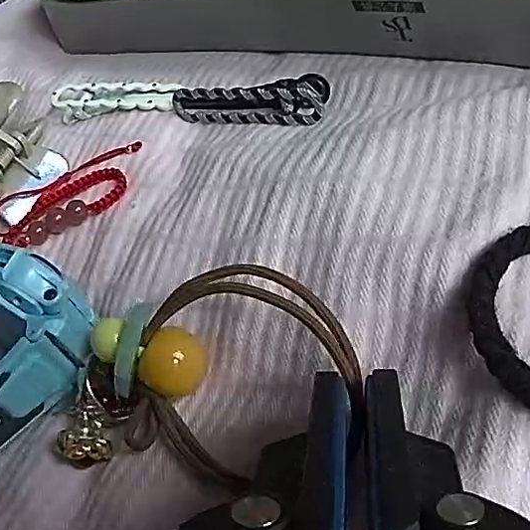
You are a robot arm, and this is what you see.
- What's the depth of the yellow bead at column 176, row 360 in this frame?
- around 0.14 m
